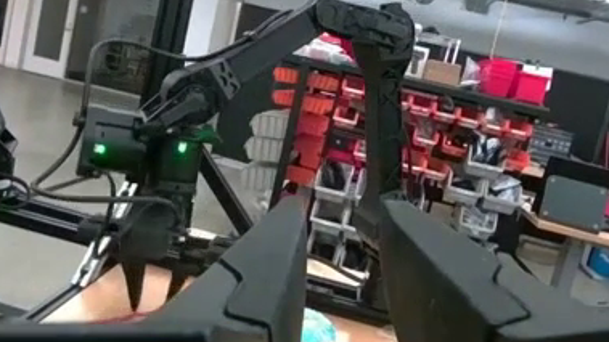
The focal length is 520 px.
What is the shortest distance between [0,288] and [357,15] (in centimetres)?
213.2

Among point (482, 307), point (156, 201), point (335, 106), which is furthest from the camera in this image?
point (335, 106)

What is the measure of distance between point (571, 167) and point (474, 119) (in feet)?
1.367

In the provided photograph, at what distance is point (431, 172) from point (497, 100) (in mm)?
406

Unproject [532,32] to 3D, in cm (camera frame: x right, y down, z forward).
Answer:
(208.1, -126.6, 469.1)

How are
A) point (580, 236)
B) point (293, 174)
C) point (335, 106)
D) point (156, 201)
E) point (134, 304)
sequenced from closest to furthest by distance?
point (156, 201), point (134, 304), point (580, 236), point (335, 106), point (293, 174)

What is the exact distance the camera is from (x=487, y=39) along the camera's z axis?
4.743 meters

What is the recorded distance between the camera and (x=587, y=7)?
14.806 feet

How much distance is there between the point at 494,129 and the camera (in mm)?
2185

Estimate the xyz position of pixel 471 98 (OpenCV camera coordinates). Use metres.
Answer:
(0.695, -0.304, 2.163)

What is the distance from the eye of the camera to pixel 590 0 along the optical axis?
441.2cm

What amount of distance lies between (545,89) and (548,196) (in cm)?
44.3

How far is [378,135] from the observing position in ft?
2.167

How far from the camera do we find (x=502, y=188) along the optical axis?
219.7cm

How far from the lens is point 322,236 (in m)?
2.467

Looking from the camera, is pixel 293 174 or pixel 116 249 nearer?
pixel 116 249

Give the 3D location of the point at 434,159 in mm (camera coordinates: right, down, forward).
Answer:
(565, -53, 2284)

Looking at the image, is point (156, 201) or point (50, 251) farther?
point (50, 251)

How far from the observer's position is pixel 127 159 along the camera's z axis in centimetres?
53.9

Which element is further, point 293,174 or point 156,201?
point 293,174

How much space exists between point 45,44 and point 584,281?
16.942ft

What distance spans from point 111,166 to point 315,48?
7.212 ft

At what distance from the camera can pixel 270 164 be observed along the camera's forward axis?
2808 millimetres
